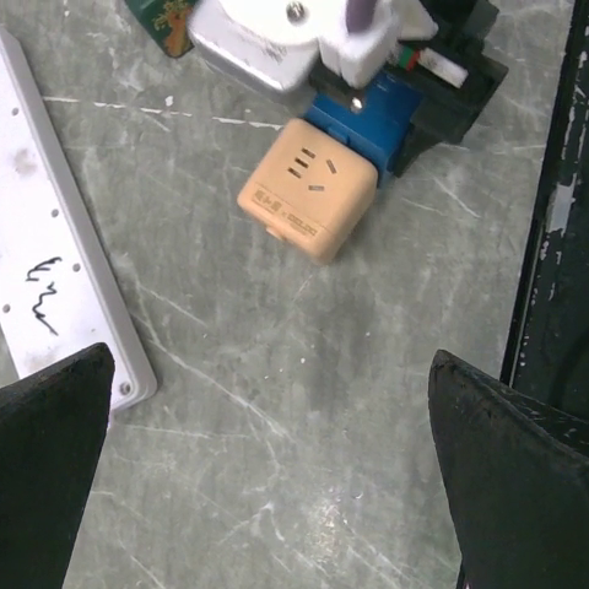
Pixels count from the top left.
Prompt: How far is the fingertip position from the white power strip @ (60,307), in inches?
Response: 10

